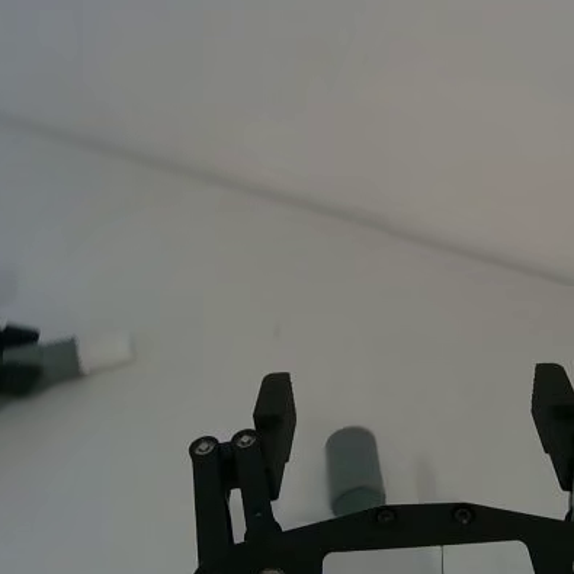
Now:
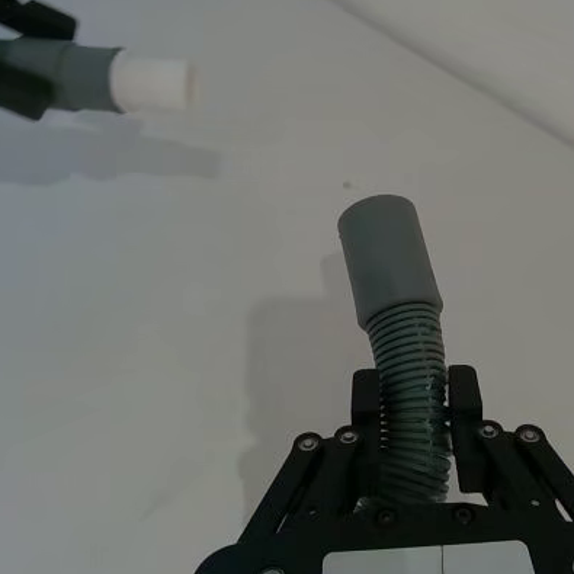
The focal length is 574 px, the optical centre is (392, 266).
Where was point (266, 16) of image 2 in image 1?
[179, 214]
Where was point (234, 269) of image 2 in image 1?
[191, 421]
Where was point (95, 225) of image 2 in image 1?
[57, 415]
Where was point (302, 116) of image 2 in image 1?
[226, 285]
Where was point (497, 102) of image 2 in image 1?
[387, 237]
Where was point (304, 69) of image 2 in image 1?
[219, 247]
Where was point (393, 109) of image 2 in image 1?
[301, 262]
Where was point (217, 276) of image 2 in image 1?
[176, 430]
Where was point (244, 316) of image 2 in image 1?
hidden
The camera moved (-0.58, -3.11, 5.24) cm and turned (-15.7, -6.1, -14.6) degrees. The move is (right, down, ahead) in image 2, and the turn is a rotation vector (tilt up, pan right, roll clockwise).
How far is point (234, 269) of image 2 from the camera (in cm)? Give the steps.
Same point in image 1: (191, 421)
Lens distortion: small
Without the rotation = (191, 421) rotated by (15.7, 6.1, 14.6) degrees = (250, 215)
Parallax in y = 215 - 269 = -54 px
Pixels from centre = 215 - 266 = -51 px
Depth = (focal length * move down - pixels from centre * move ahead) / parallax = (574 * (-3.11) - (-51) * 5.24) / (-54) = (-1785.14 - (-267.24)) / (-54) = -1517.9 / (-54) = 28.1 cm
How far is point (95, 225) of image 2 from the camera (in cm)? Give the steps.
Same point in image 1: (57, 415)
Lens distortion: small
Without the rotation = (57, 415) rotated by (15.7, 6.1, 14.6) degrees = (132, 177)
Parallax in y = 177 - 225 = -48 px
Pixels from centre = 177 - 266 = -89 px
Depth = (focal length * move down - pixels from centre * move ahead) / parallax = (574 * (-3.11) - (-89) * 5.24) / (-48) = (-1785.14 - (-466.36)) / (-48) = -1318.78 / (-48) = 27.5 cm
